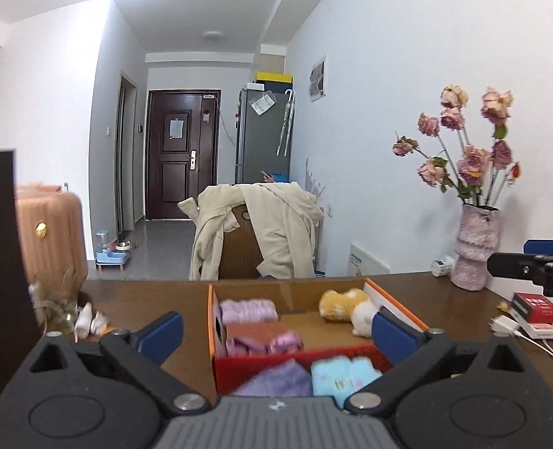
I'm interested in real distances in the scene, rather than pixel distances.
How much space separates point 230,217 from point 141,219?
12.619ft

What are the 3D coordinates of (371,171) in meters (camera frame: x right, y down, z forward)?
(0.494, -0.281, 1.496)

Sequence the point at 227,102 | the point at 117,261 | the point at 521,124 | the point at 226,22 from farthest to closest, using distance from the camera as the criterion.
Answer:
1. the point at 227,102
2. the point at 226,22
3. the point at 117,261
4. the point at 521,124

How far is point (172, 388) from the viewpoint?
0.062 metres

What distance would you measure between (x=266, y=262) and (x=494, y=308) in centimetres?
87.0

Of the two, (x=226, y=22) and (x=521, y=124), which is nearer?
(x=521, y=124)

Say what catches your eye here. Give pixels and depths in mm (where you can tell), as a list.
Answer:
- box (397, 310)
- blue cloth (346, 376): 316 mm
- brown table (151, 294): 628 mm
- lilac roll (249, 311): 518 mm
- purple cloth (276, 380): 328 mm

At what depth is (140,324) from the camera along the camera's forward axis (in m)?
0.504

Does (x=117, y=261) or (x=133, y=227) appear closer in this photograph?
(x=117, y=261)

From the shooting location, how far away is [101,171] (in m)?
2.675

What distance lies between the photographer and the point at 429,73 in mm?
980

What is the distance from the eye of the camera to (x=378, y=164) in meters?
1.430

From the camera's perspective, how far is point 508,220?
0.676 m

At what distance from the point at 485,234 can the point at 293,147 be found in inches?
99.43

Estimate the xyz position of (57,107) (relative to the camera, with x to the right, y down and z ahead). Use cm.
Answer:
(-202.2, -112.1, 209.3)

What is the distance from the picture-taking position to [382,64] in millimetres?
1315

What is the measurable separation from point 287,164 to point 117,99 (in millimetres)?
2116

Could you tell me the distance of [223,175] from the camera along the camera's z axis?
4680 mm
